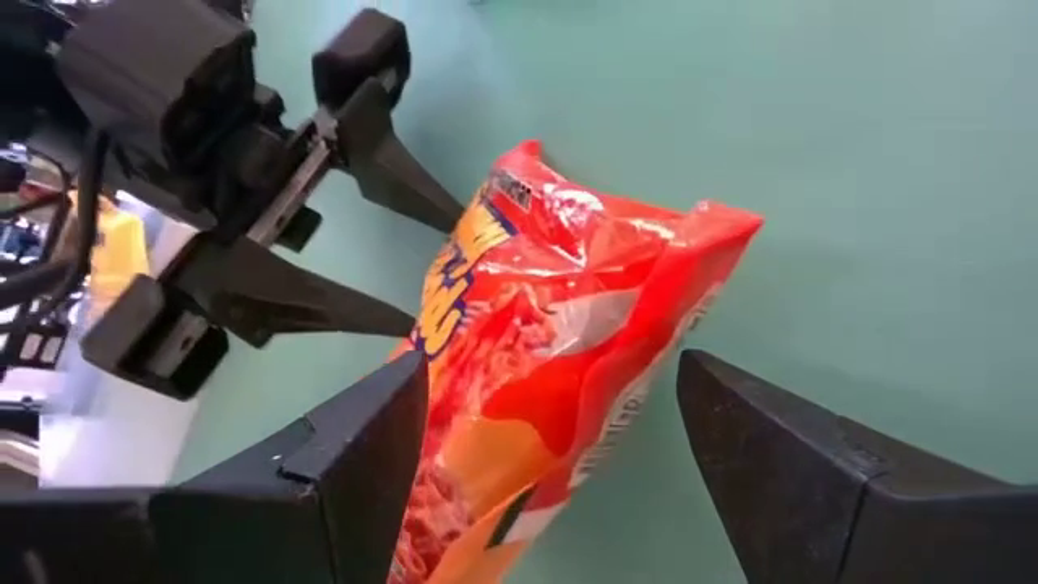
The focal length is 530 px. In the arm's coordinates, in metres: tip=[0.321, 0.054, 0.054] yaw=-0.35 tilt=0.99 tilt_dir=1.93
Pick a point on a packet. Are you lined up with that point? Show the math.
Packet: at (578, 273)
Going straight down, the gripper lands at: (584, 384)
Error right in the picture ≈ -0.001 m
Error up in the picture ≈ 0.026 m
Picture right, in the arm's axes = (cos(yaw), sin(yaw)) = (cos(-0.35), sin(-0.35)) = (0.939, -0.343)
Picture up, in the arm's axes = (-sin(yaw), cos(yaw)) = (0.343, 0.939)
Move = error right × picture right + error up × picture up = -0.001 × (0.939, -0.343) + 0.026 × (0.343, 0.939) = (0.008, 0.025) m
New position = tip + move = (0.321, 0.054) + (0.008, 0.025) = (0.329, 0.079) m
Distance to move = √(0.008² + 0.025²) = 0.026 m
Lined up (within 0.02 m)? 0.026 ≥ 0.02, so no
